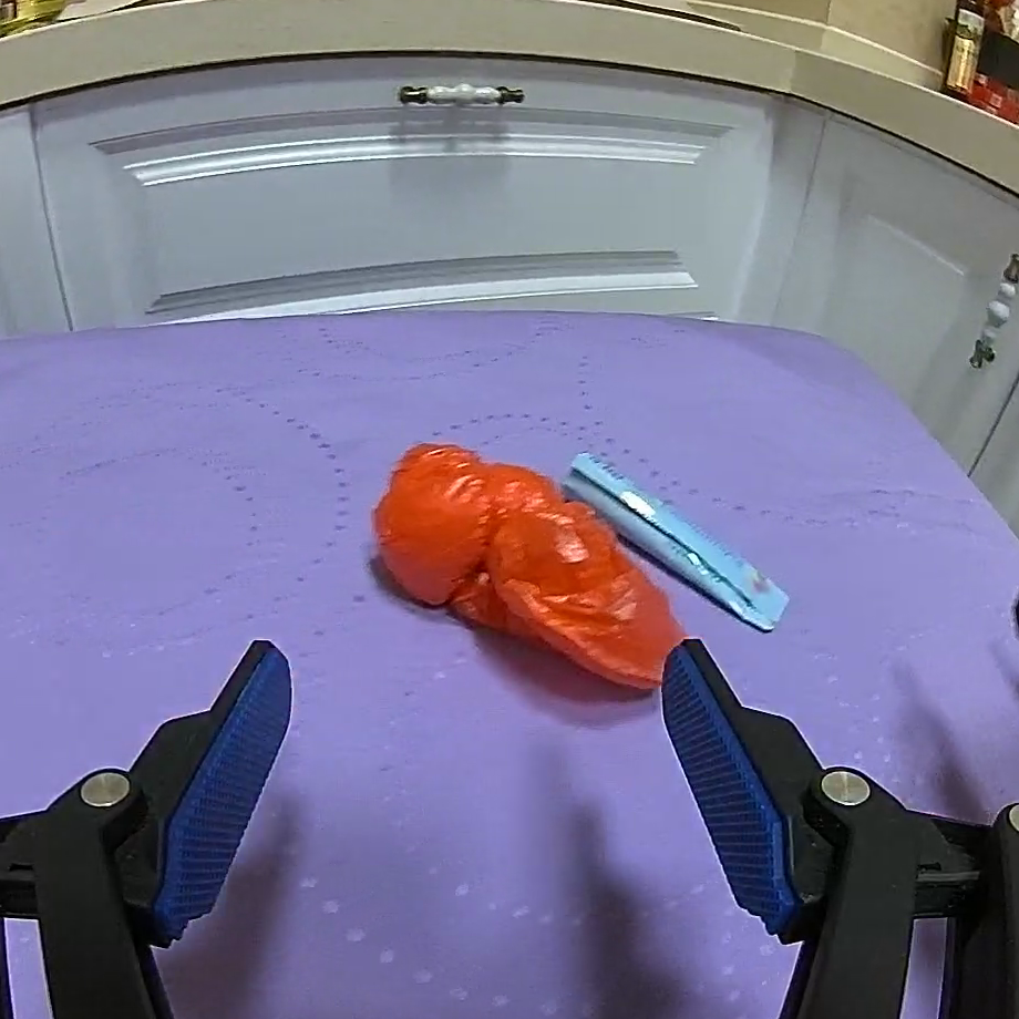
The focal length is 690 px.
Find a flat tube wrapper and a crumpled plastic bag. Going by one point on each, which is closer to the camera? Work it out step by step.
Flat tube wrapper: pixel (682, 539), depth ≈ 21.4 cm
Crumpled plastic bag: pixel (527, 576), depth ≈ 17.1 cm
Depths: 17.1 < 21.4
Closer to the camera: crumpled plastic bag
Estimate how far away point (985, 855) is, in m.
0.060
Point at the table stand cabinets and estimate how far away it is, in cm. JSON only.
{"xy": [400, 210], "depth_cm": 62.2}
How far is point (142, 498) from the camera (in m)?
0.231
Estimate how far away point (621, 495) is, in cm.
22.3
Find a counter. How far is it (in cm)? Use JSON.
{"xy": [367, 28], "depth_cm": 48.7}
